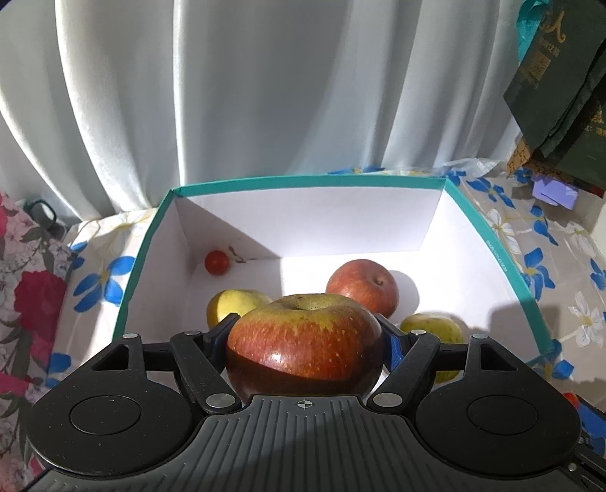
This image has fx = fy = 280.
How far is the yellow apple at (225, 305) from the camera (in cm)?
24.1
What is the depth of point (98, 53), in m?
0.20
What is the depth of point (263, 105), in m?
0.35
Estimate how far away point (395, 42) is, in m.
0.32
